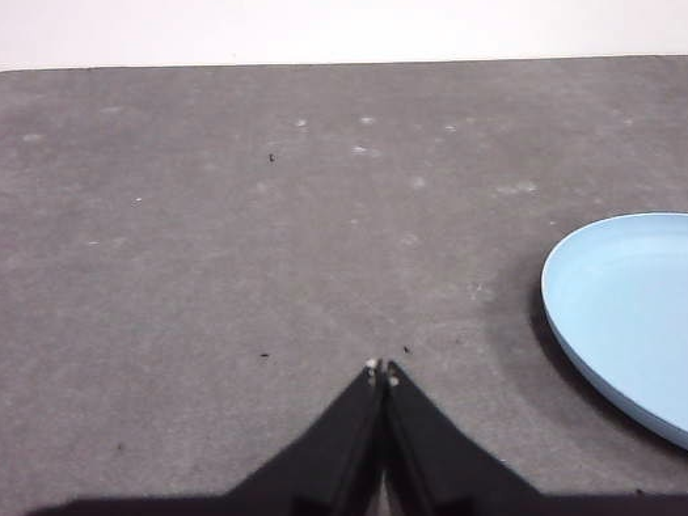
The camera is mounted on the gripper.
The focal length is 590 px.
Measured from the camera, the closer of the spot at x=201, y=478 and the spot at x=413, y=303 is the spot at x=201, y=478.
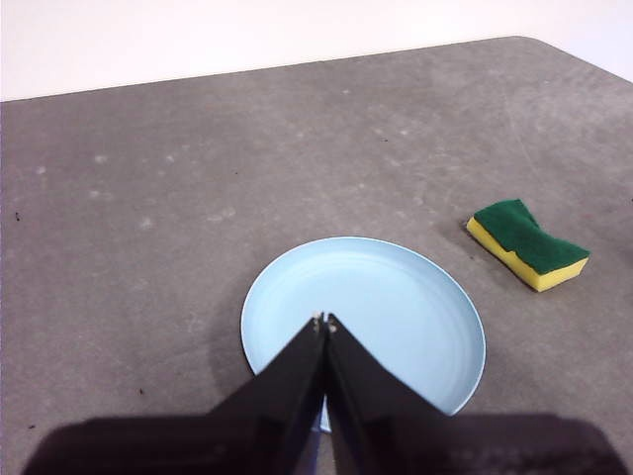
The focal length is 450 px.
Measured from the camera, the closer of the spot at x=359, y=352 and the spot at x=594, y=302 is the spot at x=359, y=352.
